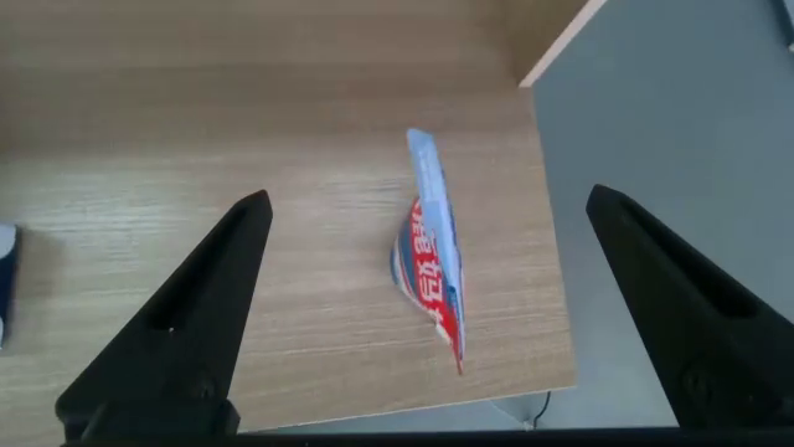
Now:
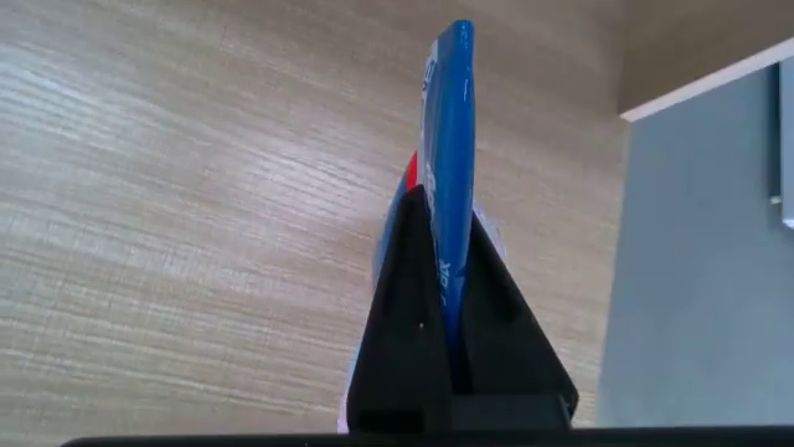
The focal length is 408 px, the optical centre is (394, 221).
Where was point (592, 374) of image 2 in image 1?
[555, 271]
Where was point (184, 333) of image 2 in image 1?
[284, 326]
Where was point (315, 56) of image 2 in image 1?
[298, 140]
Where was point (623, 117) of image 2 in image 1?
[522, 85]
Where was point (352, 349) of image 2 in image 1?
[383, 306]
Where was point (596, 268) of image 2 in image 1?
[535, 200]
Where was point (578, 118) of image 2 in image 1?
[488, 101]
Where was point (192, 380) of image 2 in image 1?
[298, 349]
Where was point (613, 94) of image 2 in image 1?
[509, 72]
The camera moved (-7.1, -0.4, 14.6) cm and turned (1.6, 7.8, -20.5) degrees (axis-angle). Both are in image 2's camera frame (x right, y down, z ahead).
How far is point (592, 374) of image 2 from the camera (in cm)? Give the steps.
Same point in image 1: (555, 271)
Lens distortion: small
With the camera's turn undone = (555, 271) rotated by (-1.6, -7.8, 20.5) degrees = (467, 322)
Parallax in x = 467 - 592 = -125 px
Pixels from centre = 467 - 394 = 73 px
Depth = (focal length · move right - pixels from centre · move ahead) / parallax = (408 · (-7.1) - 73 · 14.6) / (-125) = (-2896.8 - 1065.8) / (-125) = -3962.6 / (-125) = 31.7 cm
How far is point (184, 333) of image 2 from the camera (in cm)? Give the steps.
Same point in image 1: (284, 326)
Lens distortion: small
With the camera's turn undone = (284, 326) rotated by (-1.6, -7.8, 20.5) degrees = (187, 286)
Parallax in y = 286 - 333 = -47 px
Pixels from centre = 286 - 221 = 65 px
Depth = (focal length · move down - pixels from centre · move ahead) / parallax = (408 · (-0.4) - 65 · 14.6) / (-47) = (-163.2 - 949) / (-47) = -1112.2 / (-47) = 23.7 cm
